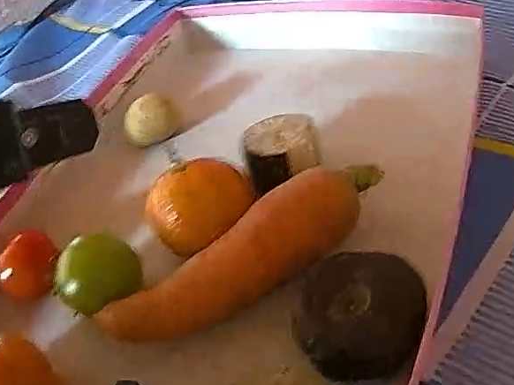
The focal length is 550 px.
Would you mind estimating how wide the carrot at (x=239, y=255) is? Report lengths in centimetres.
2.5 cm.
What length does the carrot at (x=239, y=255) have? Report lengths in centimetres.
9.5 cm.
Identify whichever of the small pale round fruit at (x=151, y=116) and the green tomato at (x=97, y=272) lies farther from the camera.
The small pale round fruit.
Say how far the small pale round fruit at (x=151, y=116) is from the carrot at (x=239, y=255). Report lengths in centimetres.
11.3 cm.
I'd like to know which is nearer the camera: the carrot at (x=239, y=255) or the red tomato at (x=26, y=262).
The carrot.
